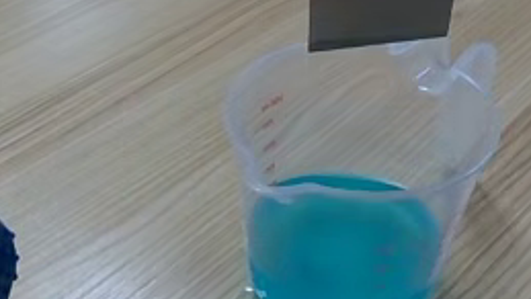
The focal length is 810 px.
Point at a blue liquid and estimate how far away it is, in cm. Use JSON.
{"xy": [343, 267], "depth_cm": 27.8}
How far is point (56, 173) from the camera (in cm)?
38.3
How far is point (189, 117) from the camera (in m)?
0.416
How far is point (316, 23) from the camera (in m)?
0.236
